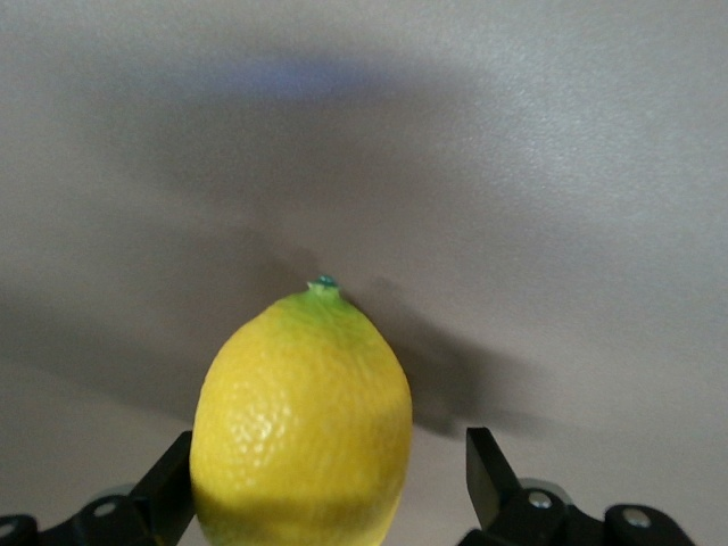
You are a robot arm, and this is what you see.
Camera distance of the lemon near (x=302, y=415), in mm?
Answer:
Estimated at 109 millimetres.
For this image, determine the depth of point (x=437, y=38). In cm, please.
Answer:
Looks like 11.6 centimetres.
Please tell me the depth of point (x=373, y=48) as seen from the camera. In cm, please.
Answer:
It's roughly 11.8 centimetres from the lens.
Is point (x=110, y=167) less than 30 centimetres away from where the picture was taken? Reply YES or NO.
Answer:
YES.
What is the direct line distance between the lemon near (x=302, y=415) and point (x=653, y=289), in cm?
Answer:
About 11.0 centimetres, straight-line.
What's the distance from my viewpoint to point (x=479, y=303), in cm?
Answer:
Depth: 13.9 centimetres.
